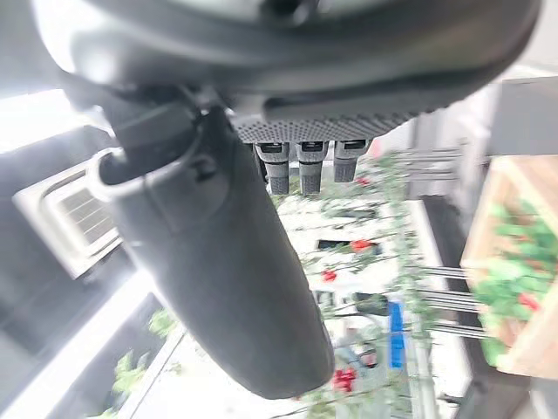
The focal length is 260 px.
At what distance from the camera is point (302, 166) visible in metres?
0.187

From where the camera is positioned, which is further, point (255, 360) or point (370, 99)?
point (255, 360)

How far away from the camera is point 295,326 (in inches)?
2.88

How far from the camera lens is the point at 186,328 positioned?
0.064 m

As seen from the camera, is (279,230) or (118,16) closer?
(118,16)

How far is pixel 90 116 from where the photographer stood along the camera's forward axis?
4.9cm

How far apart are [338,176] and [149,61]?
0.152m

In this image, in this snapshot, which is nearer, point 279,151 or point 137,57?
point 137,57

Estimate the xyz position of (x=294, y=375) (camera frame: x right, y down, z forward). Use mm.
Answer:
(5, 50, 81)

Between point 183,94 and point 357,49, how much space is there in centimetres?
3.0

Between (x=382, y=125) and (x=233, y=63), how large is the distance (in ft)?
0.155

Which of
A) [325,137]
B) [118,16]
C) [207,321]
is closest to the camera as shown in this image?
[118,16]

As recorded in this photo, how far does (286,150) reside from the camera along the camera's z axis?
14.6cm

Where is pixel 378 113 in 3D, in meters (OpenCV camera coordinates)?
(0.022, -0.022, 0.058)

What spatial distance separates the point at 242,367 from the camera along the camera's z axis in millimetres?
74

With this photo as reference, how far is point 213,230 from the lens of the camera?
0.174ft

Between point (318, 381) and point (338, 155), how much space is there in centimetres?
11.6

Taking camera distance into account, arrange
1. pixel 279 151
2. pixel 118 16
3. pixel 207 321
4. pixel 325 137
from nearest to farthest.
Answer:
1. pixel 118 16
2. pixel 207 321
3. pixel 325 137
4. pixel 279 151

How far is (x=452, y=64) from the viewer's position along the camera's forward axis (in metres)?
0.046

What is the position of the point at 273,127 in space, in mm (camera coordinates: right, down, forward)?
(-1, -25, 75)

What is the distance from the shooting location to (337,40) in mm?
40

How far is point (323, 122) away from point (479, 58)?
0.127 feet

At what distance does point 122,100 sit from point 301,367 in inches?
3.27
